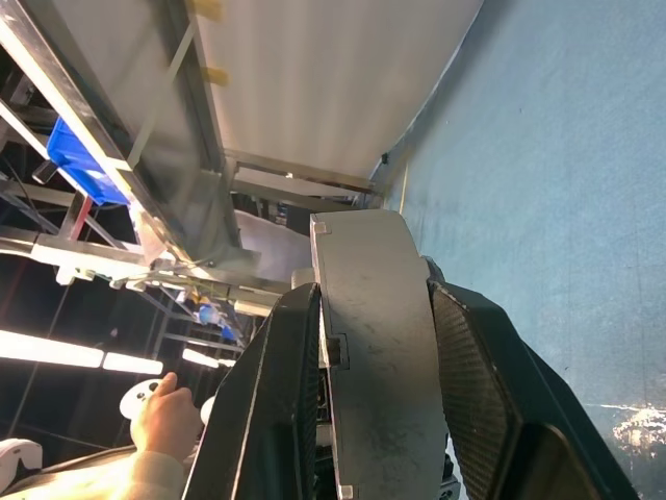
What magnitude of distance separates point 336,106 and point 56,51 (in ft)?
1.971

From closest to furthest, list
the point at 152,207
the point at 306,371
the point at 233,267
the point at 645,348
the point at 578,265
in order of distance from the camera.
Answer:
the point at 306,371 < the point at 645,348 < the point at 578,265 < the point at 152,207 < the point at 233,267

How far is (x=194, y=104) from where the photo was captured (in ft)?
2.628

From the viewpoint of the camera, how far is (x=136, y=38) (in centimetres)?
52.1

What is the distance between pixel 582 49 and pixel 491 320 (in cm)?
38.9

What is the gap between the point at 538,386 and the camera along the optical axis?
64mm

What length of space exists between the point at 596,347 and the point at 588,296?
3.7 centimetres

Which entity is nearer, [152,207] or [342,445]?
[342,445]

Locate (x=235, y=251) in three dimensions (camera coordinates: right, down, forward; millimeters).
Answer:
(-238, 5, 1065)

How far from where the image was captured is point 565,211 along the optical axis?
334 millimetres

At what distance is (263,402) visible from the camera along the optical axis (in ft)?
0.208

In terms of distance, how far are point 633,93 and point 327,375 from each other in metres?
0.322

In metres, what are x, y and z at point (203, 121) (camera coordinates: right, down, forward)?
(-0.257, -0.265, 0.848)

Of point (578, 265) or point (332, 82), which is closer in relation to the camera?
point (578, 265)

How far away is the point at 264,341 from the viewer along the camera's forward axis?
73 mm

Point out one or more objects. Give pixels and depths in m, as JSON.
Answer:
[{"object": "housing", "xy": [375, 333], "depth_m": 0.091}]

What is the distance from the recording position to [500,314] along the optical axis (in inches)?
2.99

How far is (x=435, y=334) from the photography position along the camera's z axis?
0.294 feet
